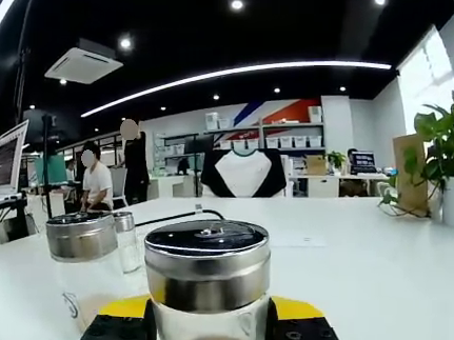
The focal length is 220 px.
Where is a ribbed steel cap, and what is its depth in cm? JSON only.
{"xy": [206, 264], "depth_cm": 7.2}
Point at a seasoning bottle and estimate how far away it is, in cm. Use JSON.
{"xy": [124, 225], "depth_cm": 29.8}
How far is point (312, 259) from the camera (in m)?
0.319
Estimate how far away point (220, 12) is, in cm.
205.3
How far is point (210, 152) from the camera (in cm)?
128.3
